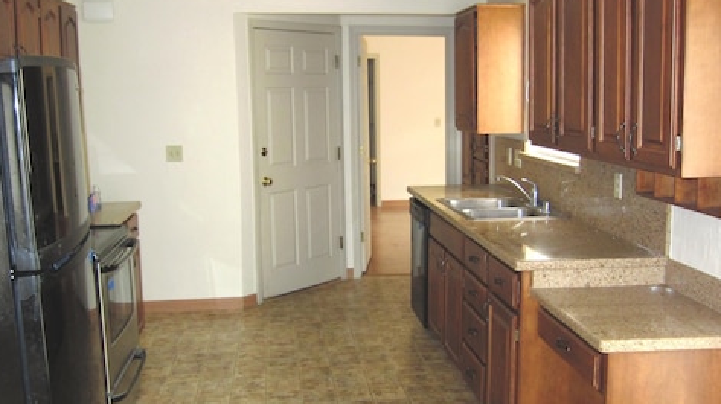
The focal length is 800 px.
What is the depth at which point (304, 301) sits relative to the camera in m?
5.80

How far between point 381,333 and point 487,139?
1547mm

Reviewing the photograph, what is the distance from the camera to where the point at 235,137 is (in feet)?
18.1

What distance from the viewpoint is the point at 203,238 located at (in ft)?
18.3

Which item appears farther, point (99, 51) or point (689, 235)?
point (99, 51)

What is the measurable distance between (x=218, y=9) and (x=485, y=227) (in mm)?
2649

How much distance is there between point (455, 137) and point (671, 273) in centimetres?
357

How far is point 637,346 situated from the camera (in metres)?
2.32

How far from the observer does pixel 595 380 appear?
242cm

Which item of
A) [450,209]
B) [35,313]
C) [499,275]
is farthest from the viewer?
[450,209]

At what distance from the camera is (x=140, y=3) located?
531 centimetres

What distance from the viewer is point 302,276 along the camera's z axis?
6.08 meters

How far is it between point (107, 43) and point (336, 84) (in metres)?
1.72

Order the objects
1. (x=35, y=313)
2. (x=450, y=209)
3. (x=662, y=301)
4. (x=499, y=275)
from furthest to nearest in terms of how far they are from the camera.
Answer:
(x=450, y=209) → (x=499, y=275) → (x=662, y=301) → (x=35, y=313)

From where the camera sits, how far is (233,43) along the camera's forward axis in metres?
5.42

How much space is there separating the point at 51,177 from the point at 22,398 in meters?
0.61

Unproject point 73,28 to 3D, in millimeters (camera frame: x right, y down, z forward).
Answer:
(-1601, -971, 4475)

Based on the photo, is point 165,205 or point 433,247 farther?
point 165,205

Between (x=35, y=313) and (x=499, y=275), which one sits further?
(x=499, y=275)

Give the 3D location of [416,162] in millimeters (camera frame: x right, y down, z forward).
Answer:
(723, -508, 10229)

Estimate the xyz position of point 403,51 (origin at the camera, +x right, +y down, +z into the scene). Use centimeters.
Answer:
(53, -188, 992)

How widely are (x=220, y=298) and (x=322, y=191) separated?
3.80 feet

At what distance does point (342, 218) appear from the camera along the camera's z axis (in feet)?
21.0
